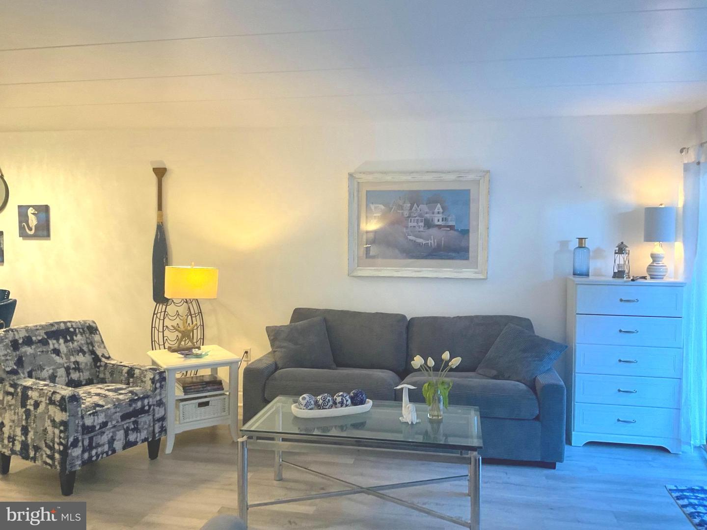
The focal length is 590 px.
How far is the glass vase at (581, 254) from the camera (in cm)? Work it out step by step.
Endpoints: (581, 237), (581, 276)
Actual size: about 29.6 cm
Size in pixels = 276 - 237 = 39 px
Depth = focal length * actual size / size in pixels = 590 * 29.6 / 39 = 447.8 cm
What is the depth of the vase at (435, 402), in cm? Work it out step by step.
Endpoints: (438, 389), (434, 420)
Actual size: about 17.4 cm
Size in pixels = sqrt((438 - 434)^2 + (420 - 389)^2) = 31 px
Depth = focal length * actual size / size in pixels = 590 * 17.4 / 31 = 331.2 cm
